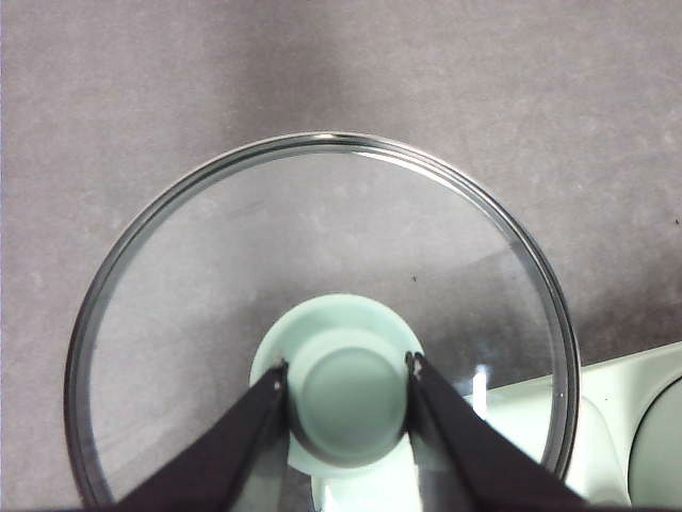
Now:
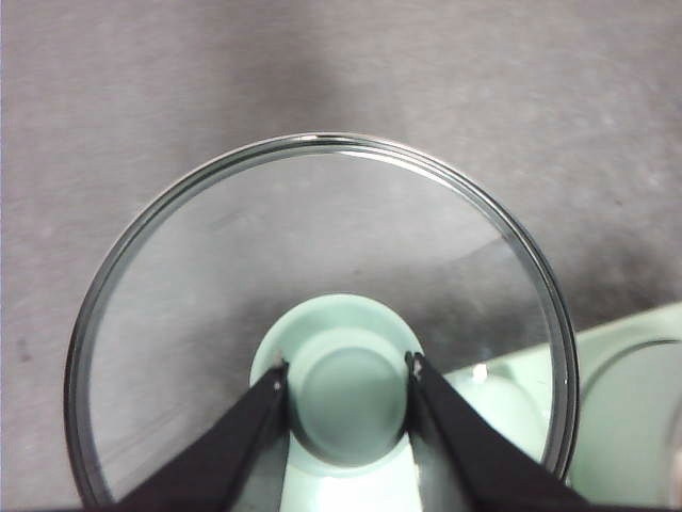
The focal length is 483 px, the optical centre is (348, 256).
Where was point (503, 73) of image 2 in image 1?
[565, 86]
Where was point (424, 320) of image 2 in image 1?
[480, 331]
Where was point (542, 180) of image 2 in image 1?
[602, 196]
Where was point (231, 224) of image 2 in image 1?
[292, 226]
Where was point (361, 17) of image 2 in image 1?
[425, 25]
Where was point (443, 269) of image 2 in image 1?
[501, 281]
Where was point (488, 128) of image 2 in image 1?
[549, 141]
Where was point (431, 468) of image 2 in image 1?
on the gripper
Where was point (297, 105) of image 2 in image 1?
[360, 110]
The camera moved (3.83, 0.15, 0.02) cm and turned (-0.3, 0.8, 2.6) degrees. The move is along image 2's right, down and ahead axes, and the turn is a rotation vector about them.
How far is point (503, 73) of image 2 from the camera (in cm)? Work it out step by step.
Match in image 1: (565, 86)
Lens distortion: small
Corrected for the turn = (565, 86) rotated by (0.3, -0.8, -2.6) degrees = (549, 75)
Shift in x = 549 - 503 = 46 px
Pixels from centre = 549 - 348 = 201 px
Depth = (focal length * move right - pixels from centre * move ahead) / shift = (483 * 3.83 - 201 * 0.02) / 46 = (1849.89 - 4.02) / 46 = 1845.87 / 46 = 40.1 cm
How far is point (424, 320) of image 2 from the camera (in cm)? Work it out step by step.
Match in image 1: (480, 331)
Lens distortion: small
Corrected for the turn = (480, 331) rotated by (0.3, -0.8, -2.6) degrees = (476, 322)
Shift in x = 476 - 424 = 52 px
Pixels from centre = 476 - 348 = 128 px
Depth = (focal length * move right - pixels from centre * move ahead) / shift = (483 * 3.83 - 128 * 0.02) / 52 = (1849.89 - 2.56) / 52 = 1847.33 / 52 = 35.5 cm
